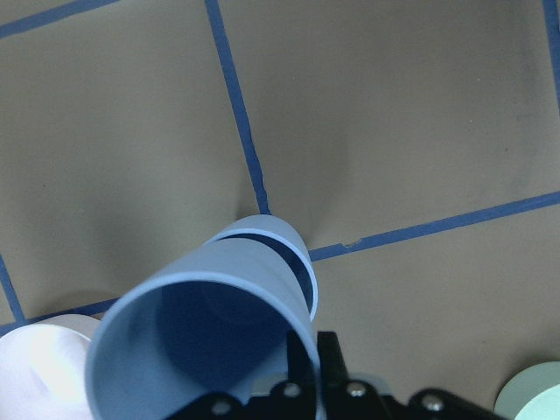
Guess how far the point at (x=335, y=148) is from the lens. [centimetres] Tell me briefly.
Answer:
About 32.1 cm from the camera.
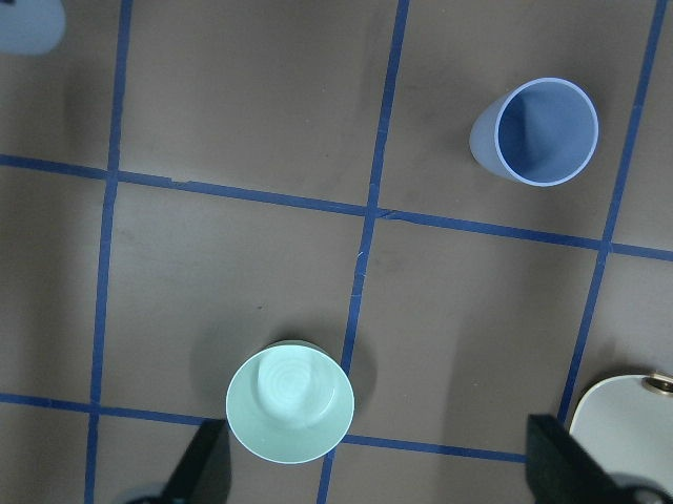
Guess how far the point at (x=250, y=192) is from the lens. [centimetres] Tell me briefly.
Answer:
About 46.0 cm from the camera.
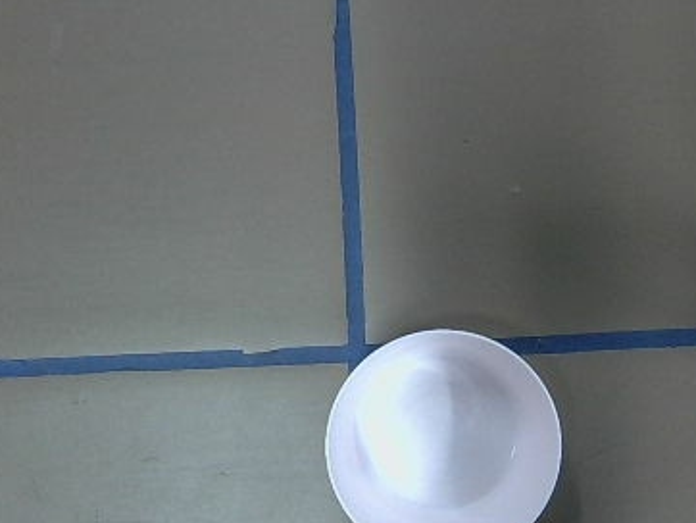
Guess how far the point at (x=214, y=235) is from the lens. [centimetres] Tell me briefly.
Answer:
About 49.3 cm from the camera.
